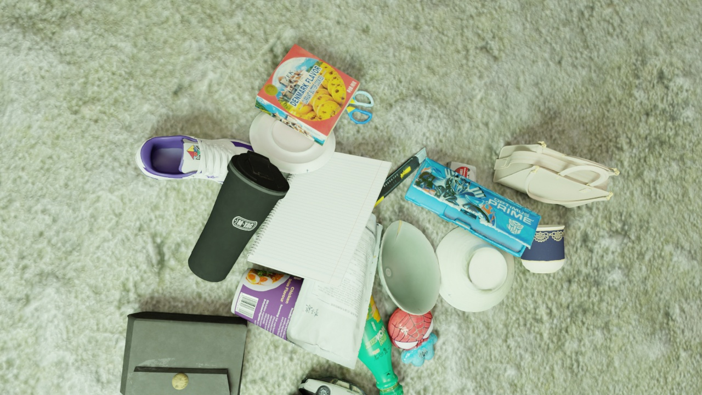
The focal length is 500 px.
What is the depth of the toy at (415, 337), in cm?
94.8
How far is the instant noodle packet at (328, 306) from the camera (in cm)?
86.4
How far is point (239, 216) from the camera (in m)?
0.794
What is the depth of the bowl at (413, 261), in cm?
93.9
